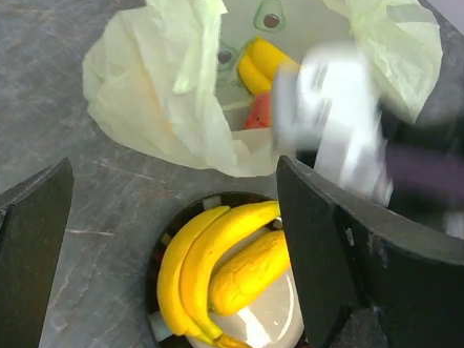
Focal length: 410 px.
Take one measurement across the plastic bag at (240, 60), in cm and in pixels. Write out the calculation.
Real size ≈ 39.5 cm
Opposite edges: (84, 93), (434, 20)
Apparent size = √((434 - 84)² + (93 - 20)²) = 358 px
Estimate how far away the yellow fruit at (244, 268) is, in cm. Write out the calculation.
Real size ≈ 4.6 cm
Opposite edges: (234, 256), (264, 290)
Apparent size = √((264 - 234)² + (290 - 256)²) = 45 px
Distance from the camera = focal length × real size / apparent size = 410 × 4.6 / 45 = 41.9 cm
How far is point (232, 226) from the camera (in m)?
0.426
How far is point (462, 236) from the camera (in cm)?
21.0
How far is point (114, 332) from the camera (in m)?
0.435
